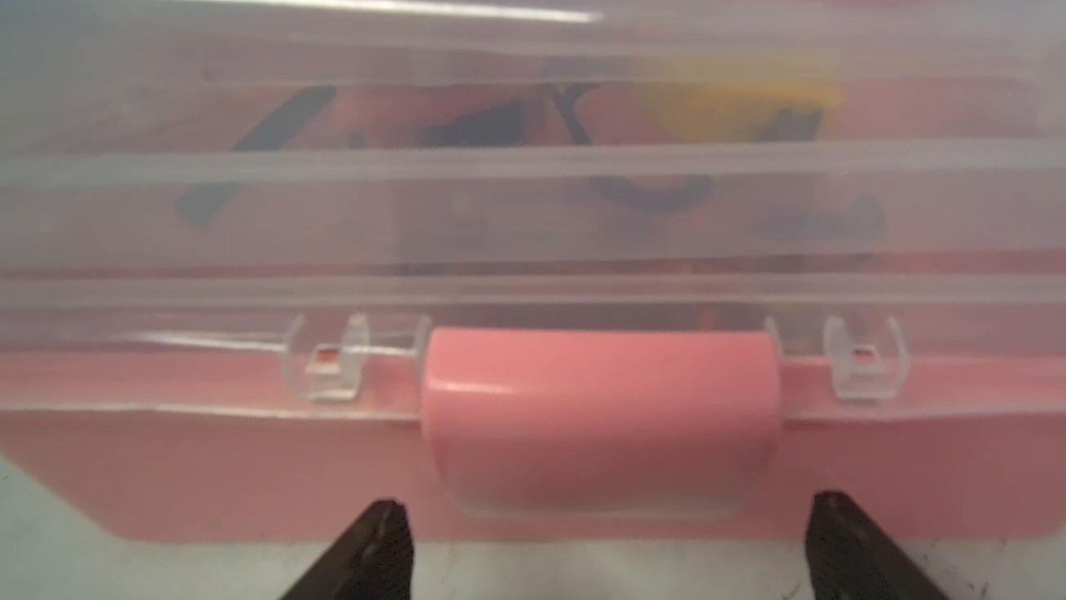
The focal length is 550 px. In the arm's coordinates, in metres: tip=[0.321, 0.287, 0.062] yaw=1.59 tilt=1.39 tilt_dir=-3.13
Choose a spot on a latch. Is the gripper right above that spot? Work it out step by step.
Latch: at (598, 413)
Going straight down, the gripper lands at: (610, 531)
Offset right in the image ≈ -0.003 m
Offset up in the image ≈ 0.002 m
Image right, in the arm's axes = (cos(yaw), sin(yaw)) = (cos(1.59), sin(1.59)) = (-0.019, 1.000)
Image up, in the arm's axes = (-sin(yaw), cos(yaw)) = (-1.000, -0.019)
Move = offset right × image right + offset up × image up = -0.003 × (-0.019, 1.000) + 0.002 × (-1.000, -0.019) = (-0.002, -0.003) m
Goal = tip + move = (0.321, 0.287) + (-0.002, -0.003) = (0.319, 0.284) m
Distance to move = √((-0.002)² + (-0.003)²) = 0.004 m
Lined up (within 0.02 m)? 0.004 < 0.02, so yes
